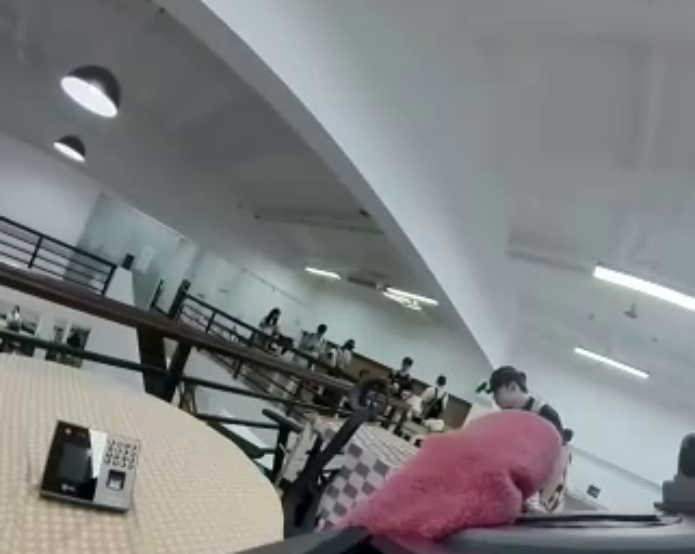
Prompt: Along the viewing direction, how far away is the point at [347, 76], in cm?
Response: 205.6 cm

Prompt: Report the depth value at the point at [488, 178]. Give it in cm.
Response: 386.0 cm

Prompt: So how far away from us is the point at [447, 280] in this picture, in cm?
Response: 352.6 cm

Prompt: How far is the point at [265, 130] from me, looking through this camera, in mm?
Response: 5207 mm

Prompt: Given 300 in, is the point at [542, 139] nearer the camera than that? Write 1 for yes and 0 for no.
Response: 1

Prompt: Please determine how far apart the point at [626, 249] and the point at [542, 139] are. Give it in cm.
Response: 194.8 cm

